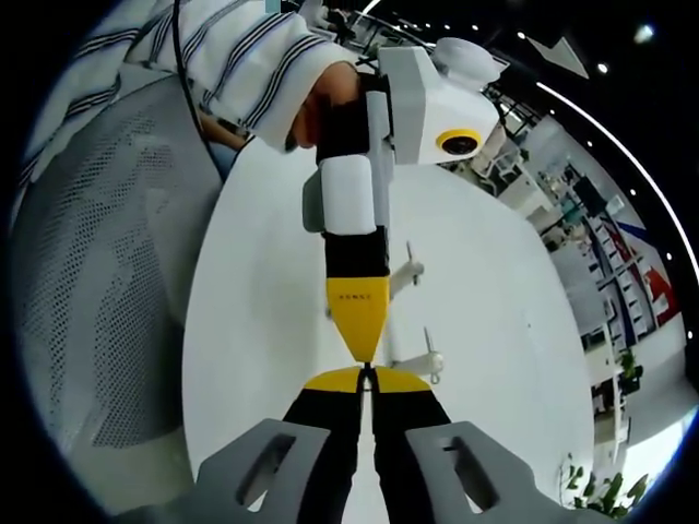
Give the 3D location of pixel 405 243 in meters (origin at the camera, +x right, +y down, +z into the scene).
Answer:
(0.067, -0.034, 0.340)

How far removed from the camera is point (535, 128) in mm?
3534

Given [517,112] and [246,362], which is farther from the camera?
[517,112]

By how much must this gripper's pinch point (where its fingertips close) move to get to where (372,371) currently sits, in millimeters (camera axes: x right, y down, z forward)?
(2, -10, -19)

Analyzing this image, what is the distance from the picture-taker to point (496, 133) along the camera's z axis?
1650mm

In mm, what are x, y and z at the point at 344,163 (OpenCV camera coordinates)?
(-6, -39, 80)

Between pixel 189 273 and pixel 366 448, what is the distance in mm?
243

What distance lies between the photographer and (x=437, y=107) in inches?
3.44

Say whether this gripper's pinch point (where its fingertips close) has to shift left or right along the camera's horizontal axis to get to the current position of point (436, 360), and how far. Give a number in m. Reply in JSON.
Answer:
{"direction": "right", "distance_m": 0.059}

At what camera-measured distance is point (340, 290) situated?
0.097 metres

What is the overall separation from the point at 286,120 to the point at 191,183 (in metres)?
0.182

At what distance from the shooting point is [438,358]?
0.580 ft

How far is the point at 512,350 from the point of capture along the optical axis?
13.07 inches

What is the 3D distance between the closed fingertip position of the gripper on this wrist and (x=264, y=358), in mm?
103

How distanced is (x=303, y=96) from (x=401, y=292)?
0.792ft

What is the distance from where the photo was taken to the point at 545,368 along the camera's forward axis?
36.3 centimetres

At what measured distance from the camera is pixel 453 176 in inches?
24.31

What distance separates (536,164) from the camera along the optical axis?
3.721 meters

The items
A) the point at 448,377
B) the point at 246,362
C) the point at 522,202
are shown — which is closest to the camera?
the point at 246,362

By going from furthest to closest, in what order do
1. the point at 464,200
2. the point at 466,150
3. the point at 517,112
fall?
the point at 517,112 > the point at 464,200 > the point at 466,150

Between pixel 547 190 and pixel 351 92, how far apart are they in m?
4.836

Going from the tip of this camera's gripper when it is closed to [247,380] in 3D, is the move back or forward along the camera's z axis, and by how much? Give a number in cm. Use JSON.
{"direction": "forward", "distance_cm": 3.5}

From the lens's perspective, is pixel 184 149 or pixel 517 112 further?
pixel 517 112

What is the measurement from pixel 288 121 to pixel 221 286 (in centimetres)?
16.2

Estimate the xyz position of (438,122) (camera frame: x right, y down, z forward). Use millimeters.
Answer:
(40, -74, 98)

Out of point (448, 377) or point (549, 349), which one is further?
point (549, 349)

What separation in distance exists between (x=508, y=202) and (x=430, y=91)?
11.483 ft
